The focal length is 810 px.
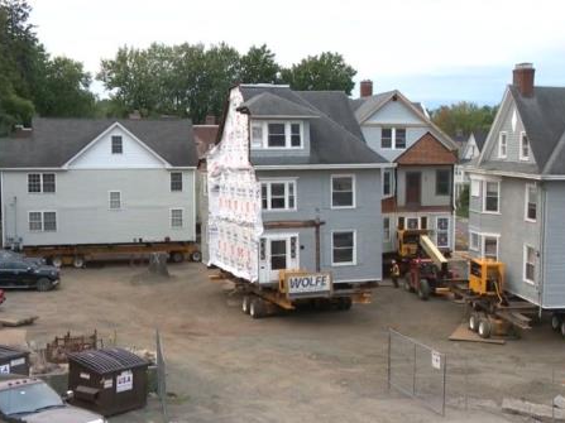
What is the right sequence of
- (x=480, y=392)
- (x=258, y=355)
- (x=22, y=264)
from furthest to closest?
(x=22, y=264), (x=258, y=355), (x=480, y=392)

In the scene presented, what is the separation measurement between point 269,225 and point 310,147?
385 cm

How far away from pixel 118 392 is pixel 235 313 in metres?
16.8

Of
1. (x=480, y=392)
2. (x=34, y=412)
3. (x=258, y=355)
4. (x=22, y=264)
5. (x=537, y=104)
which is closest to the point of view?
(x=34, y=412)

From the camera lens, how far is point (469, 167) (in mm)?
36841

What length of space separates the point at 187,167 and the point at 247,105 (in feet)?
62.0

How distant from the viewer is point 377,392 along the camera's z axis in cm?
2275

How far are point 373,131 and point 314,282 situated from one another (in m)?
15.1

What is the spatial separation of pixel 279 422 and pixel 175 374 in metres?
6.00

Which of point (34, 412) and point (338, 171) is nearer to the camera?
point (34, 412)

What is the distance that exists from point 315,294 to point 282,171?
5.37 meters

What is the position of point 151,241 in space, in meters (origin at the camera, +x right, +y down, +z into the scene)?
(-8.32, 1.92, 51.47)

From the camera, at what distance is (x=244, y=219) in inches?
1390

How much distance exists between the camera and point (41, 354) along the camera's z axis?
24417mm

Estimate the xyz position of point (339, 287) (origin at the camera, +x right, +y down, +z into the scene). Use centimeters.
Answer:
(249, 332, 3527)

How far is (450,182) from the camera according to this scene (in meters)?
44.3

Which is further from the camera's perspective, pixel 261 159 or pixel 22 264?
pixel 22 264

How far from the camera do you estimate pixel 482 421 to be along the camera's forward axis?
1928 cm

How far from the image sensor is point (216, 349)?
28600 mm

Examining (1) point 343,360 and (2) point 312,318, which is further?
(2) point 312,318

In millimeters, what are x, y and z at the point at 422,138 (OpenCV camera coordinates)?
(7734, -4043, 44195)

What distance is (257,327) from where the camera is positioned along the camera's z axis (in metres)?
32.7

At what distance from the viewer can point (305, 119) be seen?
34020 mm
